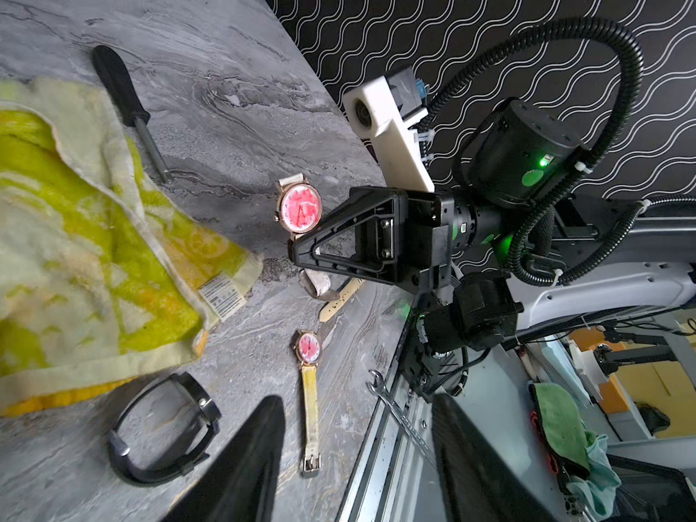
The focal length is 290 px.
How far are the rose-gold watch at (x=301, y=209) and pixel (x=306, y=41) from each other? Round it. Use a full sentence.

A string stretched from the rose-gold watch at (x=301, y=209) to pixel (x=306, y=41) would measure 27 inches.

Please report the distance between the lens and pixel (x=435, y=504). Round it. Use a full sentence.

Pixel (x=435, y=504) appears at a camera distance of 14 inches.

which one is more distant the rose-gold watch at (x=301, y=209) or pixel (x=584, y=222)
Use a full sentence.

Of the rose-gold watch at (x=301, y=209) and pixel (x=584, y=222), the one with the larger depth is pixel (x=584, y=222).

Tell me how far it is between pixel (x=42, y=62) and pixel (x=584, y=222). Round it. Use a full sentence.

The 3D distance between pixel (x=42, y=62) and pixel (x=584, y=222) comes to 20 inches.

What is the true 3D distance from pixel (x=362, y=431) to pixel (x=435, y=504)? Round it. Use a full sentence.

Pixel (x=362, y=431) and pixel (x=435, y=504) are 5 inches apart.

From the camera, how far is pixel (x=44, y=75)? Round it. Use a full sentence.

Pixel (x=44, y=75) lies at roughly 10 inches from the camera.

